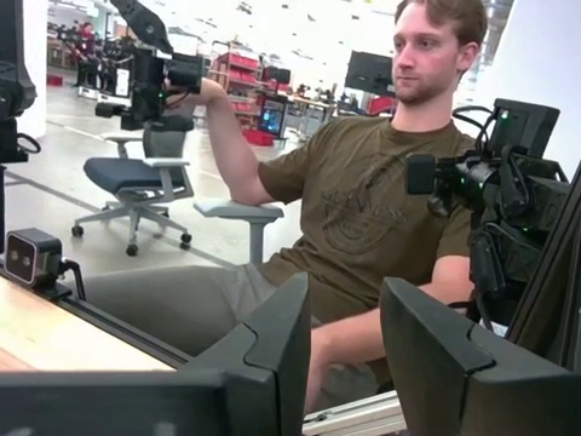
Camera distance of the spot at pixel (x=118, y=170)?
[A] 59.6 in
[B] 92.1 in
B
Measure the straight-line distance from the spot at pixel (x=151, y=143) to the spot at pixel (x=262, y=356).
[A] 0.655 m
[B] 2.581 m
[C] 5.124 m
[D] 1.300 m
B
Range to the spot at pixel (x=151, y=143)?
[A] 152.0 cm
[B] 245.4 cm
B
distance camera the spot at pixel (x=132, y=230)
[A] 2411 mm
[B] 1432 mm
A
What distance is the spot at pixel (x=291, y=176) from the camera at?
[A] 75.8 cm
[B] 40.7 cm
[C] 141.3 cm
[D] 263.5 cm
A
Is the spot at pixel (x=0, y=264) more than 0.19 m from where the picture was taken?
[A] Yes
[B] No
A
